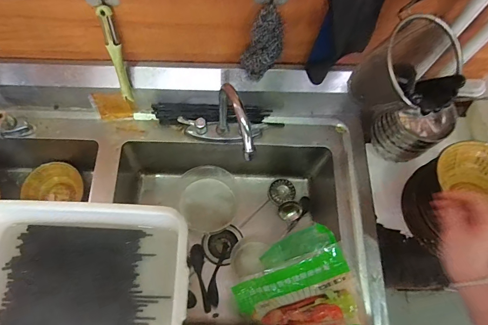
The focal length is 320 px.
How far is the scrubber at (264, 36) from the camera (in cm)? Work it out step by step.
Edge pixels: (277, 8), (251, 80)
Actual span across the line of sight ≈ 14.3 cm
Span in the image = √((277 - 251)² + (80 - 8)²) = 77 px
Depth = focal length × actual span / span in the image = 320 × 14.3 / 77 = 59.4 cm
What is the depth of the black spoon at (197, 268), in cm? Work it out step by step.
Edge pixels: (198, 244), (206, 313)
Actual span across the line of sight ≈ 17.9 cm
Span in the image = √((206 - 198)² + (313 - 244)²) = 69 px
Depth = focal length × actual span / span in the image = 320 × 17.9 / 69 = 83.0 cm
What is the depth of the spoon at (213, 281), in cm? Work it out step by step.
Edge pixels: (224, 241), (211, 307)
Actual span across the line of sight ≈ 17.7 cm
Span in the image = √((224 - 211)² + (307 - 241)²) = 67 px
Depth = focal length × actual span / span in the image = 320 × 17.7 / 67 = 84.5 cm
